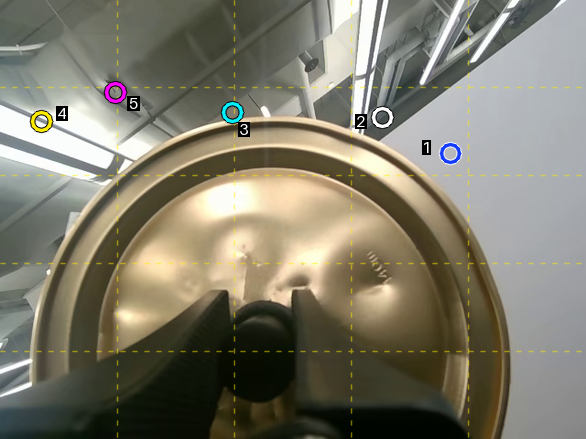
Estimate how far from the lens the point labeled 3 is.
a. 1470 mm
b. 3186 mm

a

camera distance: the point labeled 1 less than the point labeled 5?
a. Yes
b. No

a

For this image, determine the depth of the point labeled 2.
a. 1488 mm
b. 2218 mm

b

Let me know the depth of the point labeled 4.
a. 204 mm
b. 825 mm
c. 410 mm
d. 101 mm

b

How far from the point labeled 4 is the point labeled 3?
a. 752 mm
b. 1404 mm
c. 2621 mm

a

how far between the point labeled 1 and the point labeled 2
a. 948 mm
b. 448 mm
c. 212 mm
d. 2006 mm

d

